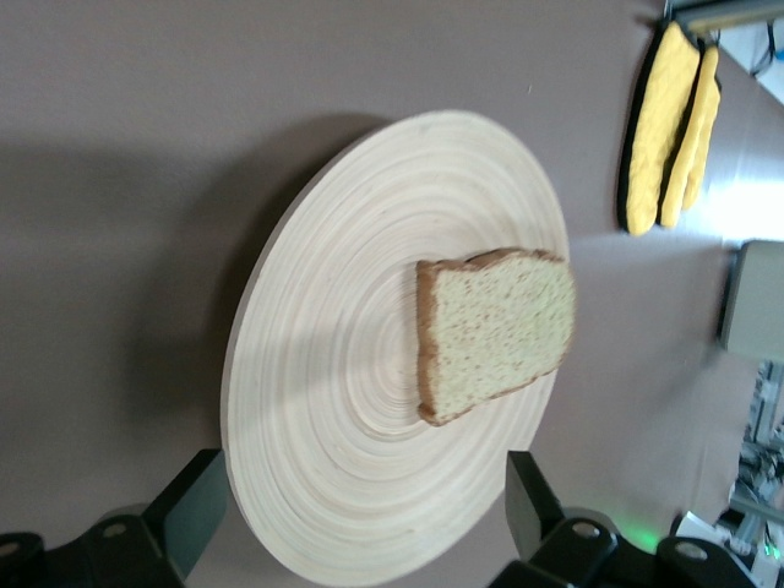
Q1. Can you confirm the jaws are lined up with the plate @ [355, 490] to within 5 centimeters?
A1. No.

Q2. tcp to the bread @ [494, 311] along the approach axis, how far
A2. 185 millimeters.

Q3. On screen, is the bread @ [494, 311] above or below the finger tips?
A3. Above.

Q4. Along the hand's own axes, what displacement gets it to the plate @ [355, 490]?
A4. 16 millimeters to the left, 74 millimeters down, 137 millimeters forward.

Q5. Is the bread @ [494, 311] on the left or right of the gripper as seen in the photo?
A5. Right.

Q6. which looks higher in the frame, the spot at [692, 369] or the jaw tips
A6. The spot at [692, 369].

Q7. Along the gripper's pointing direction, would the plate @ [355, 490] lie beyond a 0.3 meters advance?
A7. No.

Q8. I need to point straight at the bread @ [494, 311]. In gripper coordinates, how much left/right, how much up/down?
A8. 81 millimeters to the right, 37 millimeters up.

